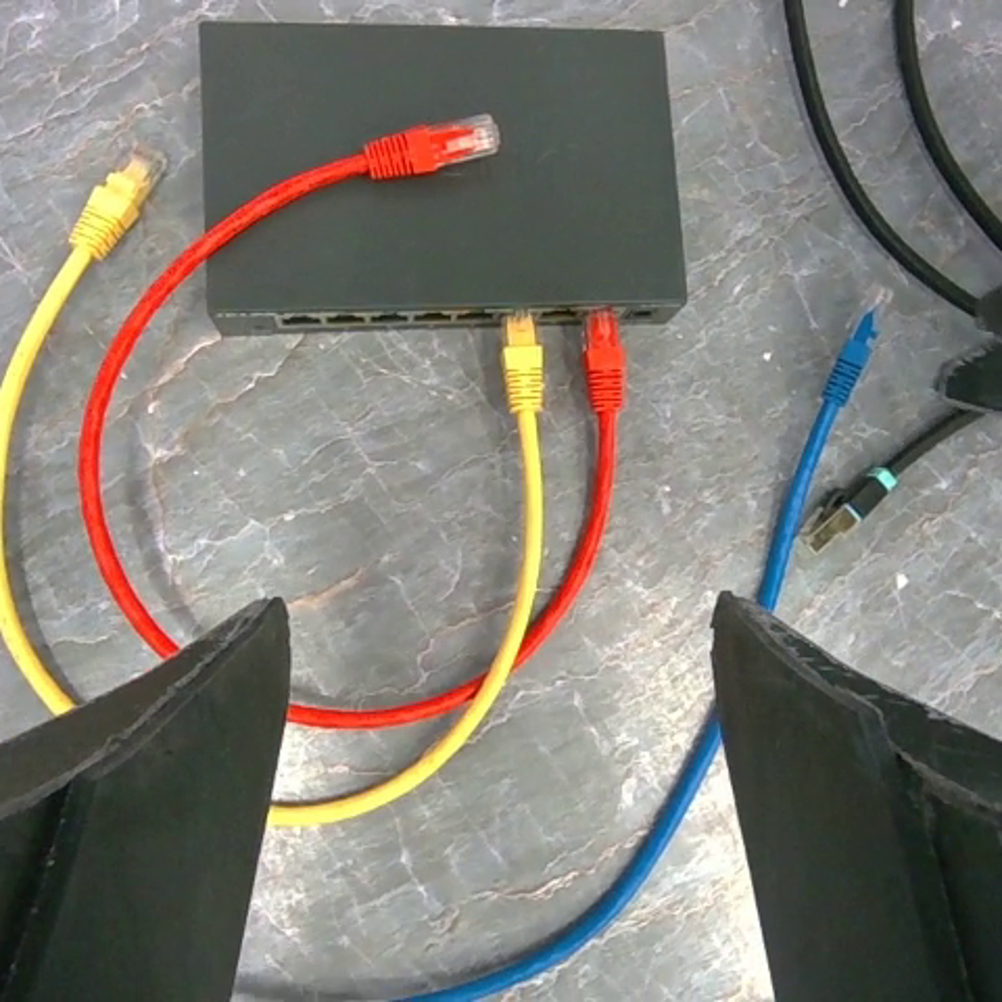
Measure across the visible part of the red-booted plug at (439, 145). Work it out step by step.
Real size ≈ 4.2 cm
Endpoints: (368, 161), (497, 133)
Size in pixels = sqrt((497 - 368)^2 + (161 - 133)^2) = 132 px
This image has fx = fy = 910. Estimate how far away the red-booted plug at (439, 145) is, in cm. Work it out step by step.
Distance = focal length * real size / size in pixels = 910 * 4.2 / 132 = 29.0 cm
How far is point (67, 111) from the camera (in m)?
0.311
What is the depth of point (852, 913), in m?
0.088
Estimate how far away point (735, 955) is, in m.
0.311
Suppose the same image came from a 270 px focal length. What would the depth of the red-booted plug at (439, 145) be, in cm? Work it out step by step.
Distance = focal length * real size / size in pixels = 270 * 4.2 / 132 = 8.6 cm
